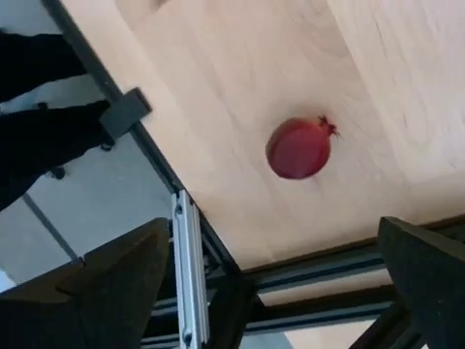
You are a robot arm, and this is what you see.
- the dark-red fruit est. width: 0.04 m
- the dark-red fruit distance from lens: 0.22 m
